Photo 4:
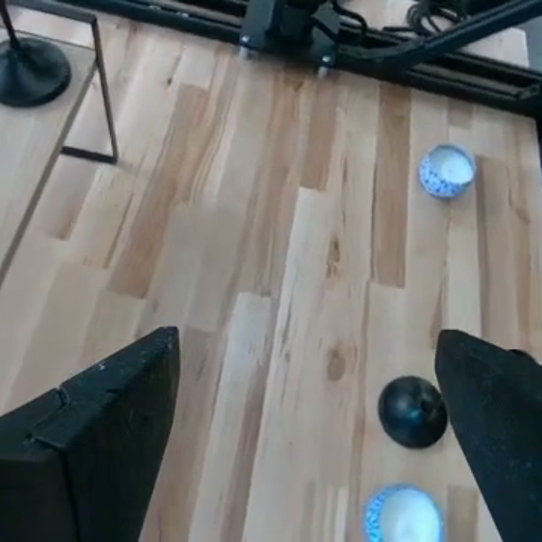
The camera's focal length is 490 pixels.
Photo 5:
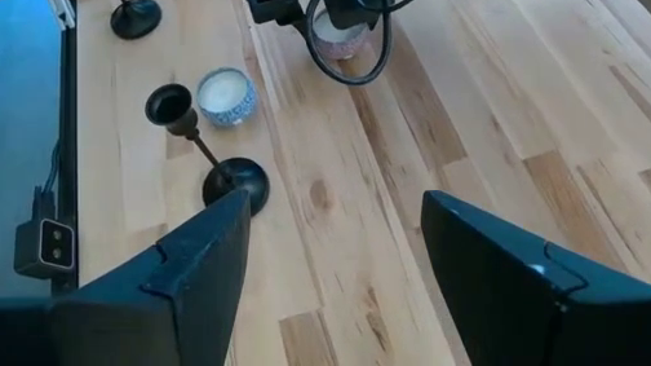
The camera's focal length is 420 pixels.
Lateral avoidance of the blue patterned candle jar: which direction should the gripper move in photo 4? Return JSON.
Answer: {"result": "left"}
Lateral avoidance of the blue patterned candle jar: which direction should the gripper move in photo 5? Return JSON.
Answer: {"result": "right"}
